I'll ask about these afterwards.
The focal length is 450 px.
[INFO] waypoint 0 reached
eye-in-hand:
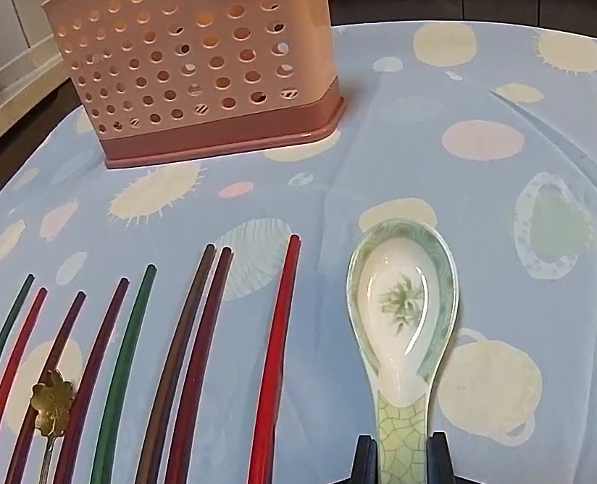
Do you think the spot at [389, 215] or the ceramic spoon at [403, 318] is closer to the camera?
Looks like the ceramic spoon at [403, 318].
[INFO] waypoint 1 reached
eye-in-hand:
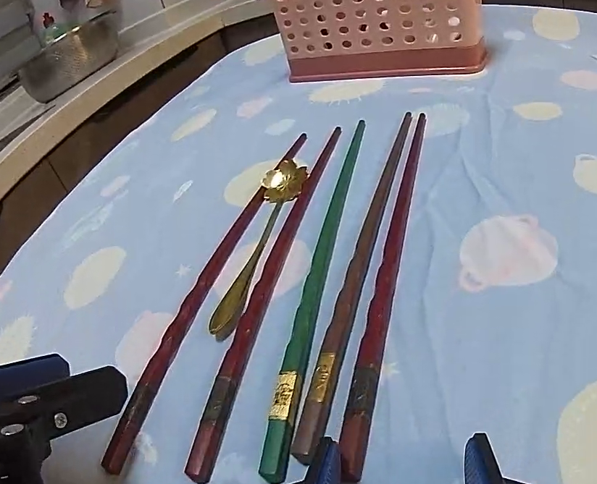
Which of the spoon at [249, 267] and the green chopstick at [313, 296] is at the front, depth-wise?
The green chopstick is closer.
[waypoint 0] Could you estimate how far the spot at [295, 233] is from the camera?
It's roughly 20.4 centimeters from the lens.
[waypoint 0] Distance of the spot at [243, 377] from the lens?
Its depth is about 15.1 centimeters.
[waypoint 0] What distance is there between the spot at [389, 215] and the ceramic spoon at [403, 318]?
Approximately 6.5 centimeters.
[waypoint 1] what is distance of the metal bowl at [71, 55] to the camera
It's roughly 77.8 centimeters from the lens.
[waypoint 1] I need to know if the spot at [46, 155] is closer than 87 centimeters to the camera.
yes
